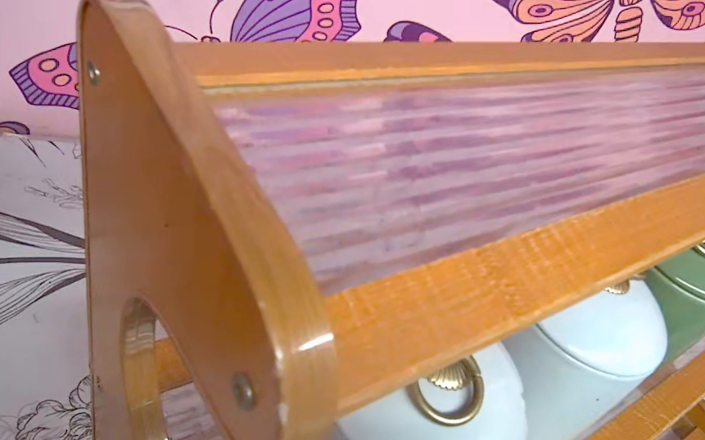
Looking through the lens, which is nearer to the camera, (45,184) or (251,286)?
(251,286)

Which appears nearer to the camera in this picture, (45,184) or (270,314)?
(270,314)

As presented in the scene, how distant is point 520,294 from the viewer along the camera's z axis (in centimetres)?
12.4

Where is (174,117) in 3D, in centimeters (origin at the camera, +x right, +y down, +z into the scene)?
(-3.2, -1.7, 10.3)

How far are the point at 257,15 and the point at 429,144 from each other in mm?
408

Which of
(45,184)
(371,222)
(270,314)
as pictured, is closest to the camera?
(270,314)

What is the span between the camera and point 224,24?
0.522m

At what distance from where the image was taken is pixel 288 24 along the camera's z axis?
0.539 m

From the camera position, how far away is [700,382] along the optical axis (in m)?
0.330

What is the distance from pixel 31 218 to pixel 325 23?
305 mm

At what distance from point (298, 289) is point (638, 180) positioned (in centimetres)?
14.9

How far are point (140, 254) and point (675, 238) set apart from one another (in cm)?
15.2

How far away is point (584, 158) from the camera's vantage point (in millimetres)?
186

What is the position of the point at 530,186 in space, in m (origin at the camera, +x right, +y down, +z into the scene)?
(0.053, -0.009, 0.163)

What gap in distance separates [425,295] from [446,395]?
0.062m

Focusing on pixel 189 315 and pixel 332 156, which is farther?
pixel 332 156

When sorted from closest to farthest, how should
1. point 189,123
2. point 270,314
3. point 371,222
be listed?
point 270,314, point 189,123, point 371,222

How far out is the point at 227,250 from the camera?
0.089 m

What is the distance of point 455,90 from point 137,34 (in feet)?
0.351

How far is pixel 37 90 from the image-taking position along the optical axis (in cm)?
51.1

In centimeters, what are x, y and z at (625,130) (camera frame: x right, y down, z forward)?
(10.6, -3.2, 21.3)

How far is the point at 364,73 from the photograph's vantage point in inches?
6.71

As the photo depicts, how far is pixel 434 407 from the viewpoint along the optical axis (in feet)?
0.520
